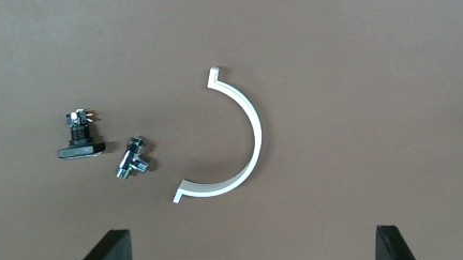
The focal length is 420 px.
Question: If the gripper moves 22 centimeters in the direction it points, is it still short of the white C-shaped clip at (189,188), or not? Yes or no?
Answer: yes

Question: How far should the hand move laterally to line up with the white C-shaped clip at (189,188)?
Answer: left 0.117 meters

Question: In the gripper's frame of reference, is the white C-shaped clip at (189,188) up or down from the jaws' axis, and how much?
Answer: down 0.121 meters

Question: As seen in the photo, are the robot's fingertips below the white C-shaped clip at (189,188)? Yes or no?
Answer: yes

